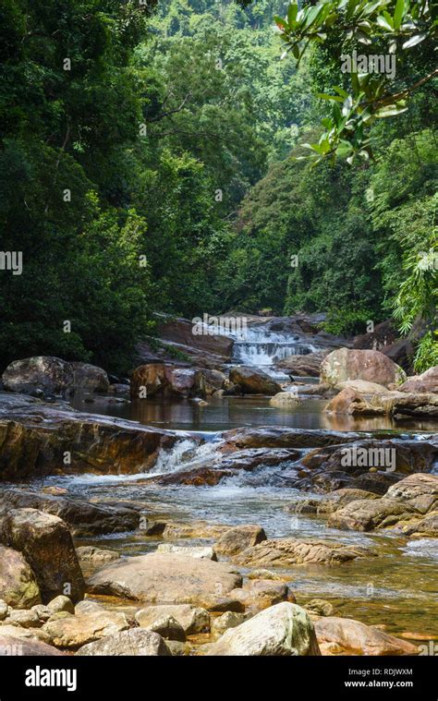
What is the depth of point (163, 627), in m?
5.164
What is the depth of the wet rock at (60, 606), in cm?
567.6
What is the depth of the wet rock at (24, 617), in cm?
533.6
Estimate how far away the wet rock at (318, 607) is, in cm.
599.6
